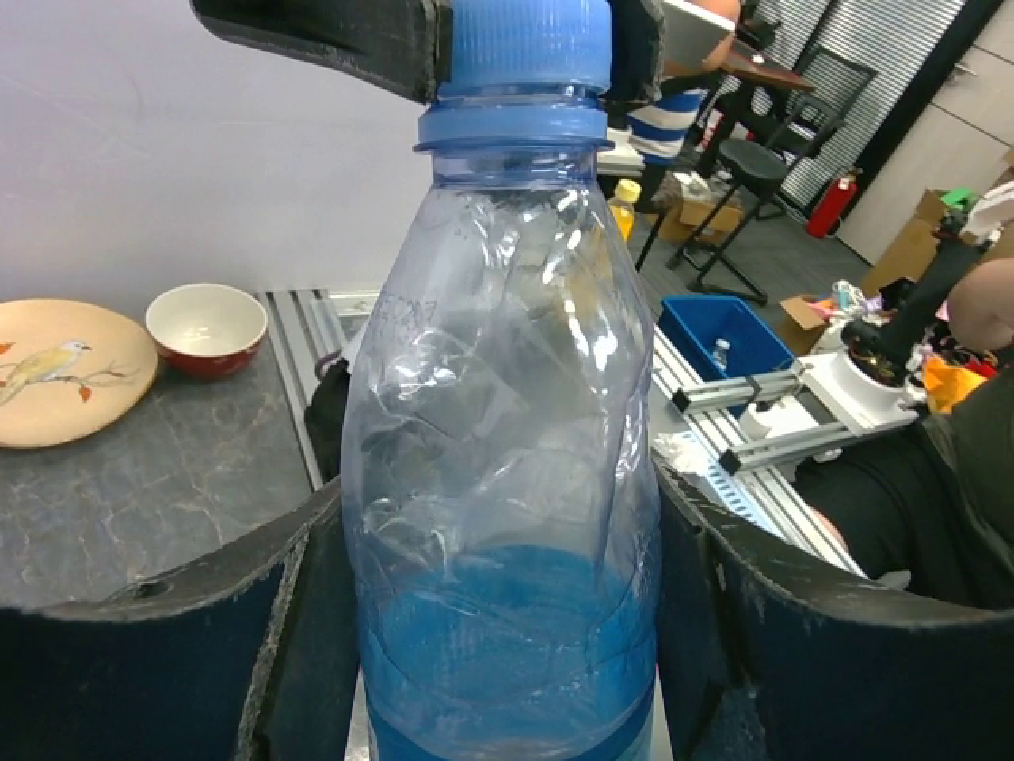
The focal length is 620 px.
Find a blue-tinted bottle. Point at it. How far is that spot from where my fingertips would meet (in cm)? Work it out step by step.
Where the fingertips would meet: at (509, 460), depth ≈ 14.9 cm
Blue-tinted bottle: at (499, 398), depth ≈ 9.4 cm
Ahead = object depth - fingertip depth = 9.4 - 14.9 = -5.5 cm
Right of the fingertips ≈ -0.1 cm
Down from the fingertips ≈ -1.6 cm
Distance = √(ahead² + right² + down²) = √((-5.5)² + (-0.1)² + (-1.6)²) = 5.7 cm
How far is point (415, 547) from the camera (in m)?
0.096
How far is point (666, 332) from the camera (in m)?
1.802
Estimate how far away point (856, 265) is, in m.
3.730
